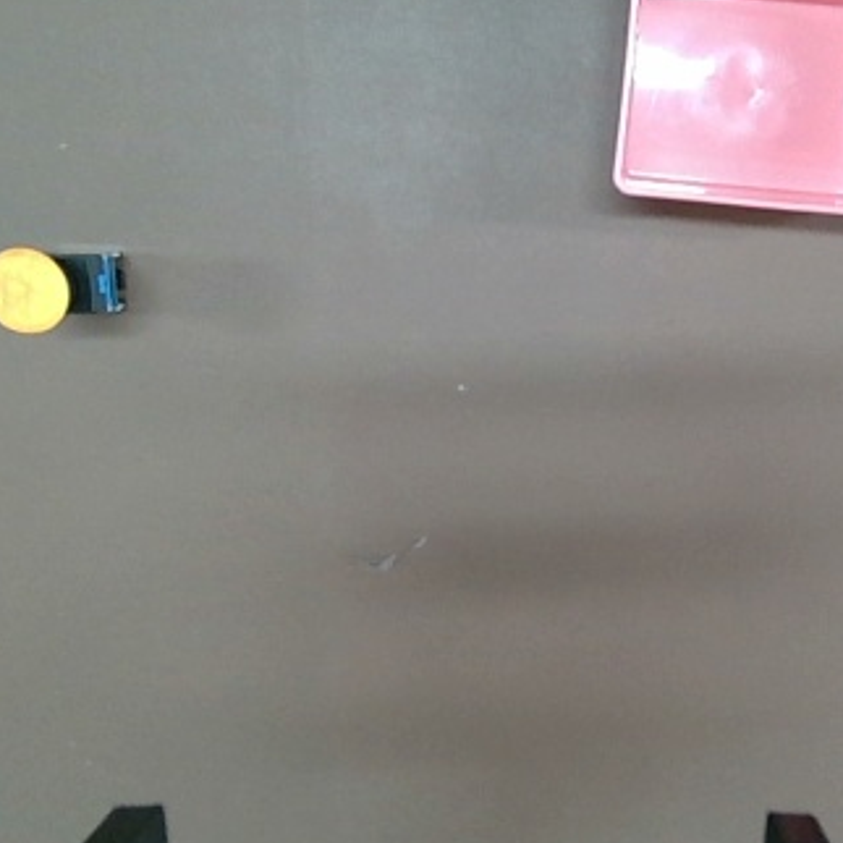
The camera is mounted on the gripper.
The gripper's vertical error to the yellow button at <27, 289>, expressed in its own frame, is 10.7 cm up.
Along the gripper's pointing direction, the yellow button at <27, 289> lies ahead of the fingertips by 31.6 cm.
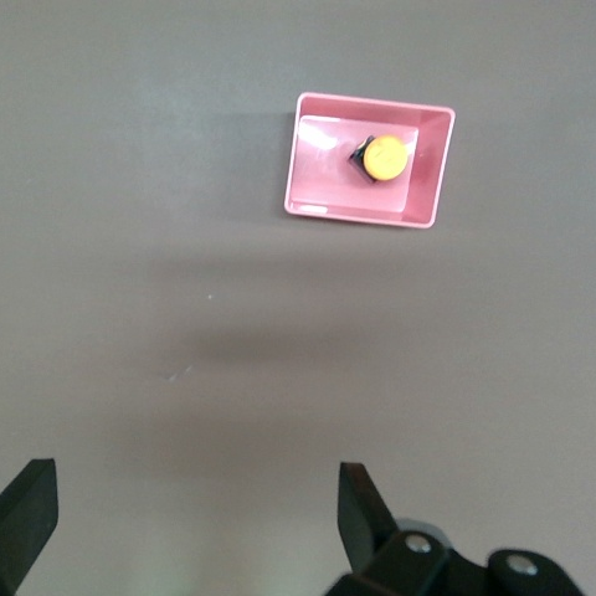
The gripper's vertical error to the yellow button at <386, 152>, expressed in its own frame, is 16.1 cm up.
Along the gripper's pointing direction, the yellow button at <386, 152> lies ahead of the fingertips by 28.7 cm.
